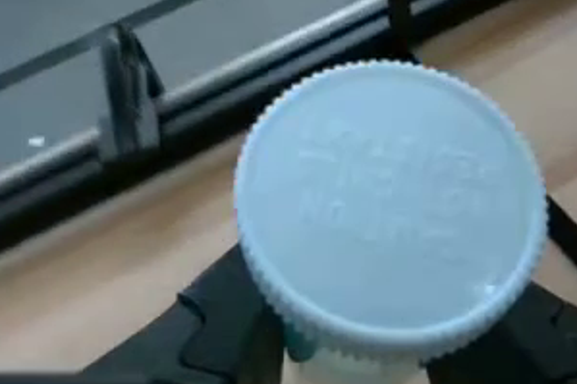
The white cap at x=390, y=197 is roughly 3 centimetres across.
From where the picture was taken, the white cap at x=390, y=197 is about 6 centimetres away.
